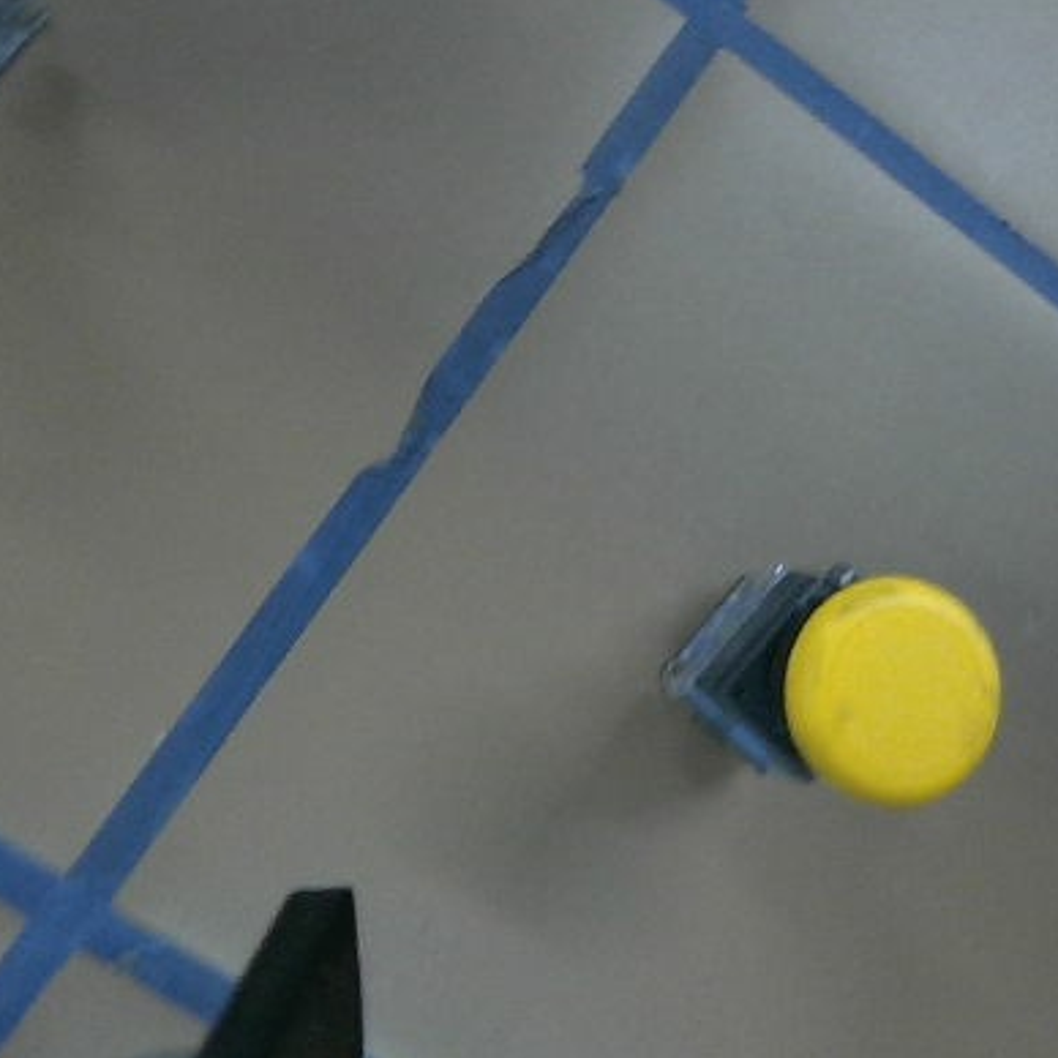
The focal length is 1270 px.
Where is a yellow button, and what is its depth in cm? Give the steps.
Pixel: (893, 669)
Opposite edges: (893, 576), (893, 805)
Size in the image = 805 − 576 = 229 px
Physical size ≈ 3.8 cm
Depth = focal length × physical size ÷ size in the image = 1270 × 3.8 ÷ 229 = 21.1 cm
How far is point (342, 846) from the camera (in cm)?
26.2
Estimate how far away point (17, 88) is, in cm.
25.4
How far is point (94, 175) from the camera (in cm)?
25.7
